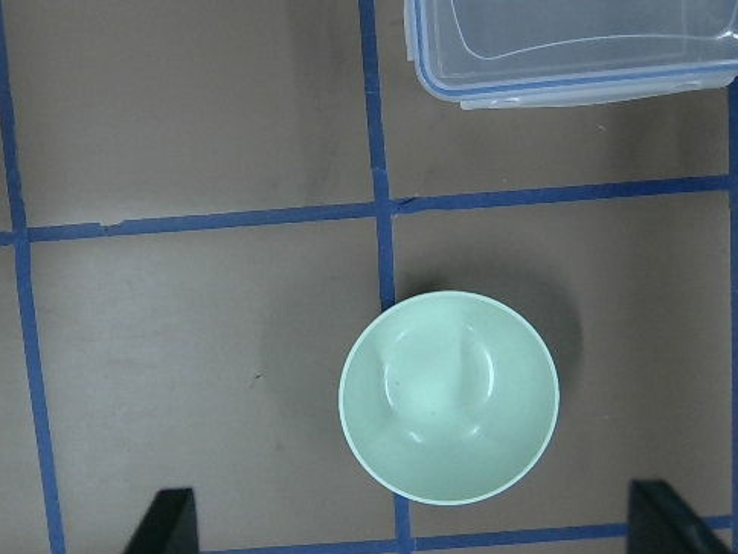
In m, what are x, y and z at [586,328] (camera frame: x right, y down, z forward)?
(0.149, 0.035, 0.486)

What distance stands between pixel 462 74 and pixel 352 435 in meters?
0.228

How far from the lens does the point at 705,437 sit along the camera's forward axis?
50.0 centimetres

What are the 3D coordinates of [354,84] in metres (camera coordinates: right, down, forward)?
(-0.010, -0.126, 0.457)

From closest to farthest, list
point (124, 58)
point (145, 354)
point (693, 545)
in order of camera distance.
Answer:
point (693, 545) < point (124, 58) < point (145, 354)

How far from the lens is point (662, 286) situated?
1.579 feet

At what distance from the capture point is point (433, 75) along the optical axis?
38.0 cm

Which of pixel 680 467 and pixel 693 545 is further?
pixel 680 467

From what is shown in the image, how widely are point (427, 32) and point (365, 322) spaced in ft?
0.653

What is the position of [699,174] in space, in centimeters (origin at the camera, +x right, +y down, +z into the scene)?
(22.0, -6.8, 46.9)

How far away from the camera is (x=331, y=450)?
49.9 cm

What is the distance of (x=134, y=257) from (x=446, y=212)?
8.33 inches

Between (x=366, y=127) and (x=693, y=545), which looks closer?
(x=693, y=545)

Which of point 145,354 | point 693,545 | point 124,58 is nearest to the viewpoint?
point 693,545

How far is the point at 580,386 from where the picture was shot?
1.618ft

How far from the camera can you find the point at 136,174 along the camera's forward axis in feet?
1.525

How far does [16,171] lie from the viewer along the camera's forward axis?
1.521 ft

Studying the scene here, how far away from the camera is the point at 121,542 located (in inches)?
20.04

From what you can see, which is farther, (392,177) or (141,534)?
(392,177)

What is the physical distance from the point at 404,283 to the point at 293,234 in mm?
82

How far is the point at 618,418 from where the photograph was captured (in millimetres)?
497

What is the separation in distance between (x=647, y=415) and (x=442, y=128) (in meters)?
0.244

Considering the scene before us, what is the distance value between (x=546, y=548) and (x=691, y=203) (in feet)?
0.857
